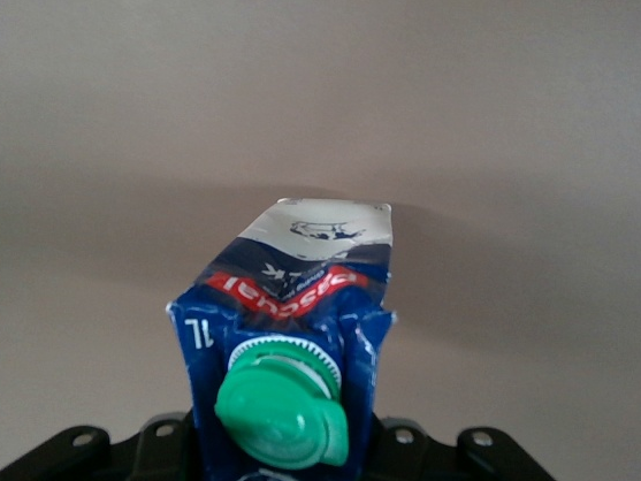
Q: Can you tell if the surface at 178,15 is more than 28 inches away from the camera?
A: no
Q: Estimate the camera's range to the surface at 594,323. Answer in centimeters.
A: 36.0 centimeters
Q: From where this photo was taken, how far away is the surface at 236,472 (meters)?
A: 0.117 meters
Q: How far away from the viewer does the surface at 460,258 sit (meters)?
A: 0.351 meters
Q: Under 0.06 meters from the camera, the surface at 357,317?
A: no
